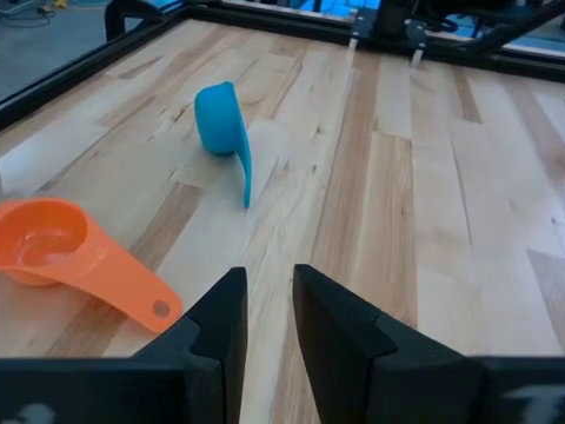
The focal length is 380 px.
If you subtract the horizontal image position of the orange cup at [51, 247] from that of the light blue cup at [221, 128], measured from the left edge, is the result positive?
=> yes
A tight bounding box around the light blue cup at [221, 128] must grow to also include the orange cup at [51, 247]. Which side edge has to be pushed outward, the left or right one?
=> left
